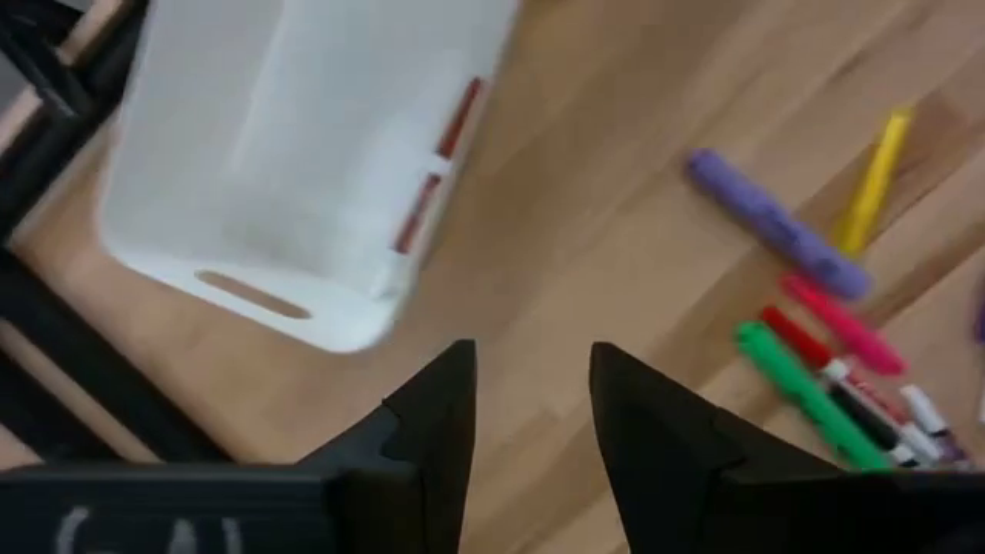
Query: If I flick the purple marker @ column 833, row 270 sideways toward whichever left-or-right border of the image is closest, does it go right or left?
Result: Right.
Query: If the yellow marker @ column 867, row 202 were reflected across the gripper in the camera view, which side of the gripper would it end up on, right or left?
Result: Left.
Query: Relative to the pink marker @ column 859, row 339, does the gripper go toward or away from it when sliding slightly right in the camera's view?
Result: Toward.
